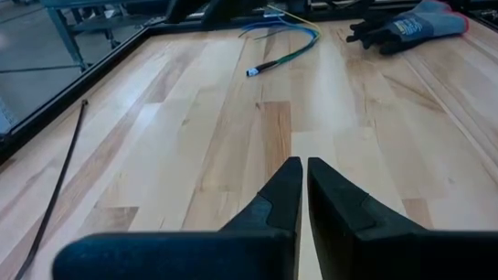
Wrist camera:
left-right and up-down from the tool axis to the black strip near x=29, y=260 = Left: 8.5 inches / down: 5.4 inches.
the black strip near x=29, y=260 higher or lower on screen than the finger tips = Lower.
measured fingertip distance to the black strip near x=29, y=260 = 10.7 inches.
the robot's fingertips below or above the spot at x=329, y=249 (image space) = Above.
